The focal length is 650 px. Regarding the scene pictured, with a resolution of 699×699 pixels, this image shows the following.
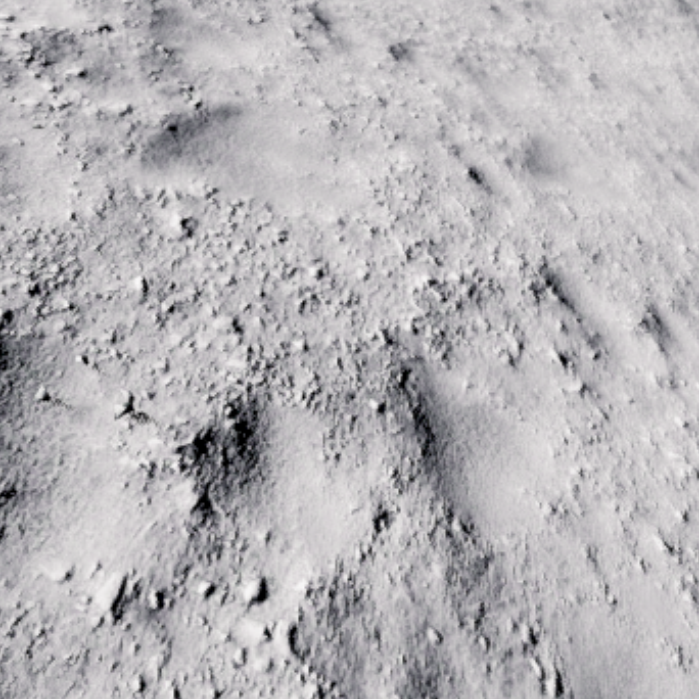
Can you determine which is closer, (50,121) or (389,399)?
(389,399)

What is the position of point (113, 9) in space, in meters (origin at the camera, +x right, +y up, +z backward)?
(-1.94, 2.80, -5.13)

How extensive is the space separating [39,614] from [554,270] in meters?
4.43

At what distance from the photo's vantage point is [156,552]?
8.51 feet

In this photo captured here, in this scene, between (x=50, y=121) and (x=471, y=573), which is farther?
(x=50, y=121)

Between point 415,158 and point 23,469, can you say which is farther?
point 415,158

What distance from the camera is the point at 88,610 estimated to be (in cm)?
237

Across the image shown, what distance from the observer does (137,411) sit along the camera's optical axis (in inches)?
115

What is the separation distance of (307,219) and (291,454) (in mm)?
1835

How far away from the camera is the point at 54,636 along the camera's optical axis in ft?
7.45

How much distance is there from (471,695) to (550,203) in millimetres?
4720

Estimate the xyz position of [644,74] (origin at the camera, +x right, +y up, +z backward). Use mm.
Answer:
(5248, 4894, -10992)

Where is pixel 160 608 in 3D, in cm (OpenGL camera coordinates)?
(-67, -91, -248)

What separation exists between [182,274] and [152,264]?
0.17 meters

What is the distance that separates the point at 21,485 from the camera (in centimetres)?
251

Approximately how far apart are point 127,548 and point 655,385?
13.0ft

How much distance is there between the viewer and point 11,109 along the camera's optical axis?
380cm

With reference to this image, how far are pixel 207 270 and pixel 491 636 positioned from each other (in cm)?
230

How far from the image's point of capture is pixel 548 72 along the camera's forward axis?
9.14m

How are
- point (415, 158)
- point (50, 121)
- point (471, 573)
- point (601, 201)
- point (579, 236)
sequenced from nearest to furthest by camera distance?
point (471, 573), point (50, 121), point (415, 158), point (579, 236), point (601, 201)

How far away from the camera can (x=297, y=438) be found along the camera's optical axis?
3219mm

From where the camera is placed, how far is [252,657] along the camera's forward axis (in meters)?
2.53

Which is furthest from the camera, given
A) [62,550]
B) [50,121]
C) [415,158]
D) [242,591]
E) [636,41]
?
[636,41]
